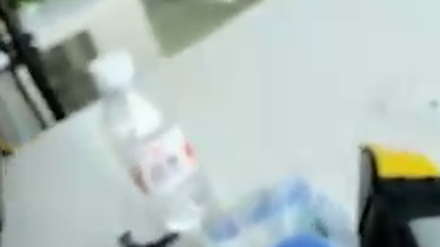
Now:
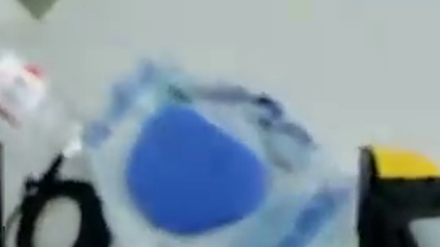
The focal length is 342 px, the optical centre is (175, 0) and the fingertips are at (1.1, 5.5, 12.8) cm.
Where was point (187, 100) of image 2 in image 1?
[326, 235]
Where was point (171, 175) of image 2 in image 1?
out of view
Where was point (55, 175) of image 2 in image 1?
out of view
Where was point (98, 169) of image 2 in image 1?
out of view
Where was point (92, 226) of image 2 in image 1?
out of view
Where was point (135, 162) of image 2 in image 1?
out of view
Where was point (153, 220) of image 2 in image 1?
out of view
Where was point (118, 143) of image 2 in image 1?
out of view
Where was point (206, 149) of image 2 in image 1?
out of view
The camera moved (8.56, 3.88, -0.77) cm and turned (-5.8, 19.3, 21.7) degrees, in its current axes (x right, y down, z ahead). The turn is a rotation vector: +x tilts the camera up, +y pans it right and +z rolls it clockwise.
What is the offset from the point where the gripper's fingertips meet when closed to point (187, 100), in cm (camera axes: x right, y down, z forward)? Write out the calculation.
Same point in image 1: (326, 235)
Lens distortion: too large to triangulate
Estimated depth ≈ 24.7 cm
Right of the camera ≈ 0.8 cm
Down from the camera ≈ 7.4 cm
Offset = (right, down, depth) − fingertips = (0.8, 7.4, 24.7) − (1.1, 5.5, 12.8) = (-0.3, 1.9, 11.9) cm
If I closed now, would that point be between the fingertips? no
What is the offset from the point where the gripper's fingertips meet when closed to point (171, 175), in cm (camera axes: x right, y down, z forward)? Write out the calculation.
Same point in image 1: out of view, so can't triangulate
Estimated depth ≈ 20.0 cm
Right of the camera ≈ -0.3 cm
Down from the camera ≈ 11.3 cm
Offset = (right, down, depth) − fingertips = (-0.3, 11.3, 20.0) − (1.1, 5.5, 12.8) = (-1.4, 5.8, 7.2) cm
If I closed now, would that point be between the fingertips? no
